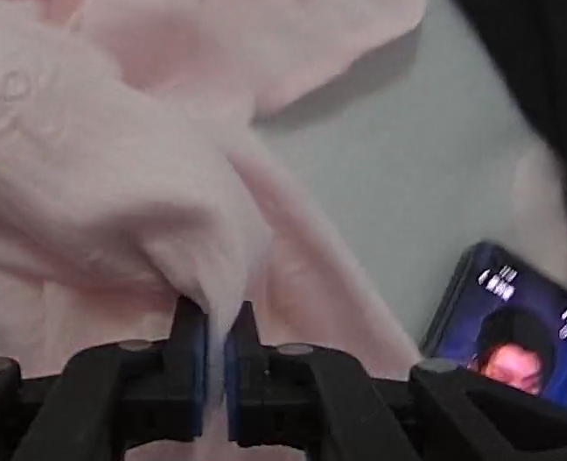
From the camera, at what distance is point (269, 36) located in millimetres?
196

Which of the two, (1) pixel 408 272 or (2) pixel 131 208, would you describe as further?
(1) pixel 408 272

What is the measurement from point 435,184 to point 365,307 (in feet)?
0.32

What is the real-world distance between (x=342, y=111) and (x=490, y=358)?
0.10m

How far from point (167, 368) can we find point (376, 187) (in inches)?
5.91

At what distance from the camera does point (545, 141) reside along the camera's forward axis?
10.10 inches

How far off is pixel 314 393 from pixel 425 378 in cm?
1.6

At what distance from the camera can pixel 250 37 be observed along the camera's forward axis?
0.632ft

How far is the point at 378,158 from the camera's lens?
0.24 metres

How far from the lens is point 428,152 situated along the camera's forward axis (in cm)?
24.2

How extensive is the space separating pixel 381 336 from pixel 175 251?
0.06 metres

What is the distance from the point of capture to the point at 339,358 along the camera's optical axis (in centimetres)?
10.0

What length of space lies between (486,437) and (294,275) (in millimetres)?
91

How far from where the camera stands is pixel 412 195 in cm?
23.6

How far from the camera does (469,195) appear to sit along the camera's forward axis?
0.24m

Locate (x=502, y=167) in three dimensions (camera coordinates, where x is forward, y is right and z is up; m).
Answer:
(0.248, 0.086, 0.023)

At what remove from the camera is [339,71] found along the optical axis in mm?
240

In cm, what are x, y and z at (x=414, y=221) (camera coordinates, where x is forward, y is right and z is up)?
(23.3, 4.7, 0.3)

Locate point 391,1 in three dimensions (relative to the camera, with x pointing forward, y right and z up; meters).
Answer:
(0.248, 0.044, 0.090)

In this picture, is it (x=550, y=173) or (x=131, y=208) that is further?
(x=550, y=173)
